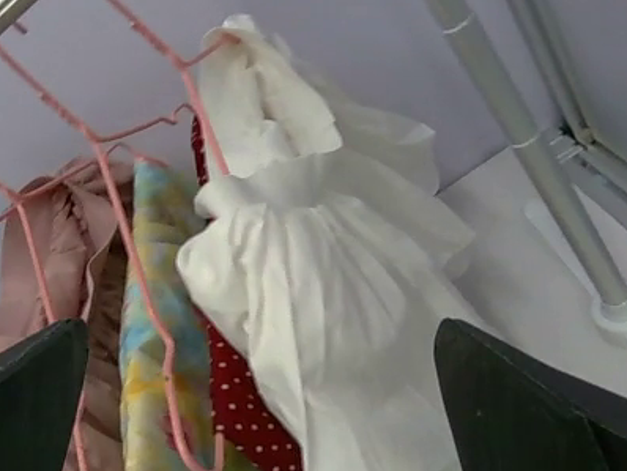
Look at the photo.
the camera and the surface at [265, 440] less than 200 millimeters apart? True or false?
false

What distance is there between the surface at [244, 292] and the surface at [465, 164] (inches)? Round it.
approx. 24 inches

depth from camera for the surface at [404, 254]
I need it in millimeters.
approx. 401 millimeters

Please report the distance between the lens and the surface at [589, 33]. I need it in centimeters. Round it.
approx. 67 centimeters

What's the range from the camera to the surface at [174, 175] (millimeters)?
approx. 618 millimeters

